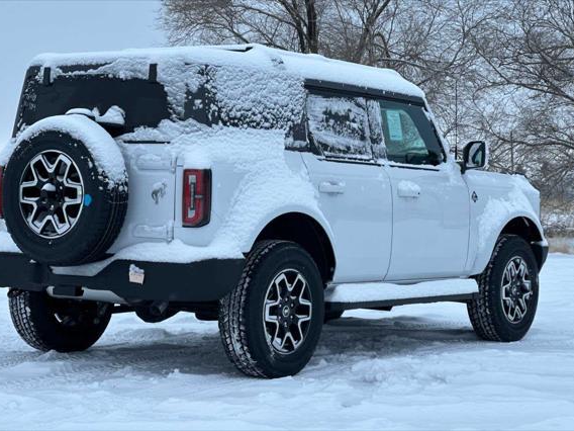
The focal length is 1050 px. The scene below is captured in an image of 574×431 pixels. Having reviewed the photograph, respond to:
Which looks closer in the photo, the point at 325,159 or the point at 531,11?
the point at 325,159

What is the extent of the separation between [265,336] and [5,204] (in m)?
1.70

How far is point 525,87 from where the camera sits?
28860mm

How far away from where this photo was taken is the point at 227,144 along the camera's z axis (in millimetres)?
6108

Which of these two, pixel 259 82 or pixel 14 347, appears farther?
pixel 14 347

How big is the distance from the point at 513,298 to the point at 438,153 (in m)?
1.44

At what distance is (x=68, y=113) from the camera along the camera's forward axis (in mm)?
6236

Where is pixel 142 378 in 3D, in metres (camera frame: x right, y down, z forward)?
(-0.85, 0.97, 6.23)

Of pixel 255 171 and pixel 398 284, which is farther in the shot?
pixel 398 284

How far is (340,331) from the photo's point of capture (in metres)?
8.95

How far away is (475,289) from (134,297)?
3.12 m

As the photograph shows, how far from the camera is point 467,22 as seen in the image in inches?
1145

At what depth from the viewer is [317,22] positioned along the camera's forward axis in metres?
29.4

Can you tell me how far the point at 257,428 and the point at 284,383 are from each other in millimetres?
1229

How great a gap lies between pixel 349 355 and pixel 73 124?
8.59 ft

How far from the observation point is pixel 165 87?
6.15 m

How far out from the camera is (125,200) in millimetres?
5921

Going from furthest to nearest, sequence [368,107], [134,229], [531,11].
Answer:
[531,11] > [368,107] > [134,229]

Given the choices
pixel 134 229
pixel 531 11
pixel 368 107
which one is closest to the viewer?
pixel 134 229

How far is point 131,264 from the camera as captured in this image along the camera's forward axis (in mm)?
5914

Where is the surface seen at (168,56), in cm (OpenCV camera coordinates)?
(-70, -94, 620)

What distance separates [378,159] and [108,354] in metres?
2.34

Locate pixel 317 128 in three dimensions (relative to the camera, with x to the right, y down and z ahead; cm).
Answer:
(20, -57, 688)
